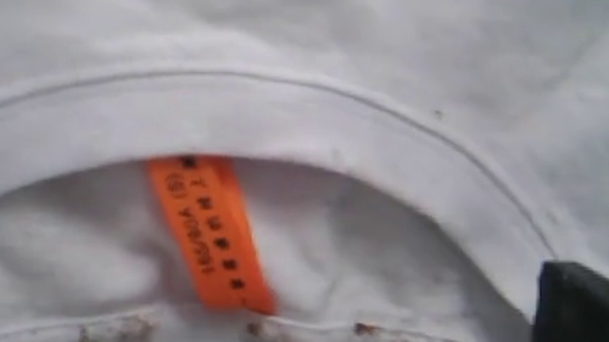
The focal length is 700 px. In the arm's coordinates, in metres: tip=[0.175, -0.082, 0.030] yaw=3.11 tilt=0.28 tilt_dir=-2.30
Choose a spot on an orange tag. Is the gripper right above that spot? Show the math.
Orange tag: pixel (198, 191)
Spot straight below the gripper: (225, 256)
Gap right in the image: about -0.005 m
Gap up in the image: about 0.014 m
Image right, in the arm's axes = (cos(yaw), sin(yaw)) = (cos(3.11), sin(3.11)) = (-1.000, 0.032)
Image up, in the arm's axes = (-sin(yaw), cos(yaw)) = (-0.032, -1.000)
Move = gap right * image right + gap up * image up = -0.005 * (-1.000, 0.032) + 0.014 * (-0.032, -1.000) = (0.005, -0.014) m
Goal = tip + move = (0.175, -0.082) + (0.005, -0.014) = (0.180, -0.096) m
Length of the move = sqrt(0.005^2 + (-0.014)^2) = 0.015 m
Lined up (within 0.02 m)? 0.015 < 0.02, so yes
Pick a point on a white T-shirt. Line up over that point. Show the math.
White T-shirt: pixel (431, 23)
Spot straight below the gripper: (225, 256)
Gap right in the image: about 0.048 m
Gap up in the image: about 0.050 m
Image right, in the arm's axes = (cos(yaw), sin(yaw)) = (cos(3.11), sin(3.11)) = (-1.000, 0.032)
Image up, in the arm's axes = (-sin(yaw), cos(yaw)) = (-0.032, -1.000)
Move = gap right * image right + gap up * image up = 0.048 * (-1.000, 0.032) + 0.050 * (-0.032, -1.000) = (-0.050, -0.048) m
Goal = tip + move = (0.175, -0.082) + (-0.050, -0.048) = (0.125, -0.130) m
Length of the move = sqrt((-0.050)^2 + (-0.048)^2) = 0.069 m
Lined up already (within 0.02 m)? 0.069 >= 0.02, so no
